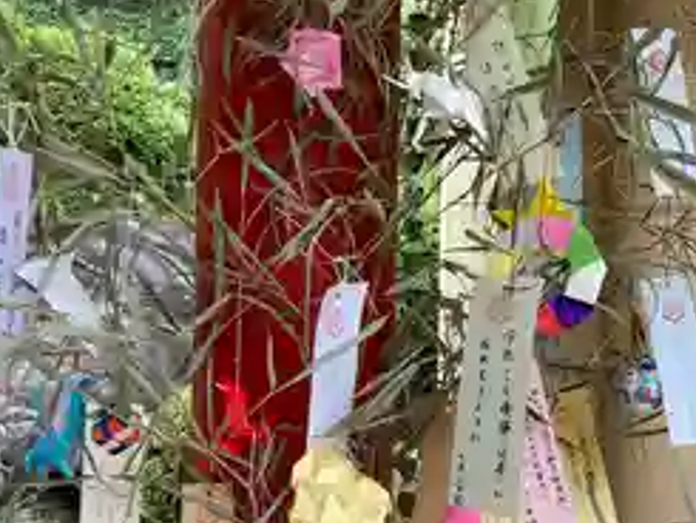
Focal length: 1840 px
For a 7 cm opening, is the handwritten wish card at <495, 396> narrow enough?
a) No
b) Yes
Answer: b
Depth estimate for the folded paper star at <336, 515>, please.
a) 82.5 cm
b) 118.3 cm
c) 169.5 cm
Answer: b
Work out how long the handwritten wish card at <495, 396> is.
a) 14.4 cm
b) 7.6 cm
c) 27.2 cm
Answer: a
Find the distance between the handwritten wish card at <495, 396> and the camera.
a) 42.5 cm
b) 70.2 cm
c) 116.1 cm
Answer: c
